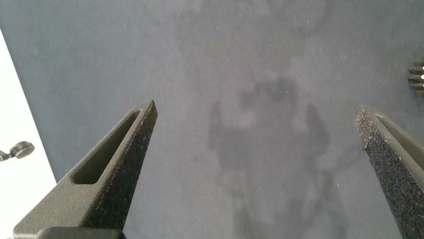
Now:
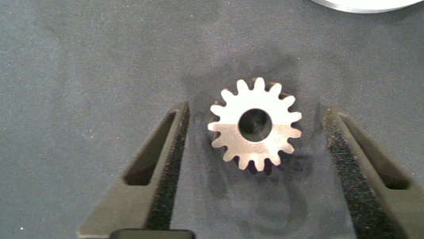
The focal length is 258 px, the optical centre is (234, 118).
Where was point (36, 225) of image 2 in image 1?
[295, 91]
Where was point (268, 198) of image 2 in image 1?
[418, 119]
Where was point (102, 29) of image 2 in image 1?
[376, 7]
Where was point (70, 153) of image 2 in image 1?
[331, 61]
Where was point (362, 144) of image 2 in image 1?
on the gripper
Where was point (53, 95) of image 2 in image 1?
[337, 30]
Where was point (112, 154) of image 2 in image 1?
[350, 68]
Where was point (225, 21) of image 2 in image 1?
out of view
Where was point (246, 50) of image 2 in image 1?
out of view
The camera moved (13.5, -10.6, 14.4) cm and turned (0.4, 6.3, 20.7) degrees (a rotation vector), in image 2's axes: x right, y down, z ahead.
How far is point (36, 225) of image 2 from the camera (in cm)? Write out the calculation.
In image 1: (295, 91)
Lens distortion: small
Corrected for the turn = (295, 91) rotated by (-0.4, -6.3, -20.7) degrees = (253, 79)
Disparity in x = 253 - 36 = 217 px
Pixels from centre = 253 - 234 = 19 px
Depth = (focal length × move right - pixels from centre × move ahead) / disparity = (258 × 13.5 - 19 × 14.4) / 217 = (3483 - 273.6) / 217 = 3209.4 / 217 = 14.8 cm
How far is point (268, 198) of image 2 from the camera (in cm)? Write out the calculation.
In image 1: (418, 119)
Lens distortion: small
Corrected for the turn = (418, 119) rotated by (-0.4, -6.3, -20.7) degrees = (368, 65)
Disparity in y = 65 - 198 = -133 px
Pixels from centre = 65 - 118 = -53 px
Depth = (focal length × move down - pixels from centre × move ahead) / disparity = (258 × (-10.6) - (-53) × 14.4) / (-133) = (-2734.8 - (-763.2)) / (-133) = -1971.6 / (-133) = 14.8 cm
